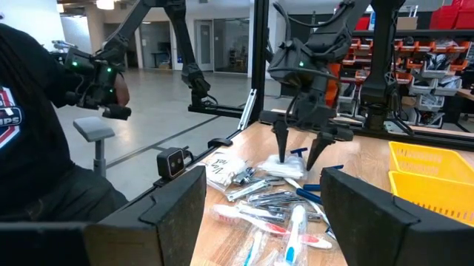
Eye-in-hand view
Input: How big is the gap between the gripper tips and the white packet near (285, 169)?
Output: Approximately 369 millimetres.
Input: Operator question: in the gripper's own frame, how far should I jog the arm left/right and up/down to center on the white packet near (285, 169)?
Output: Right: 80 millimetres; down: 172 millimetres.
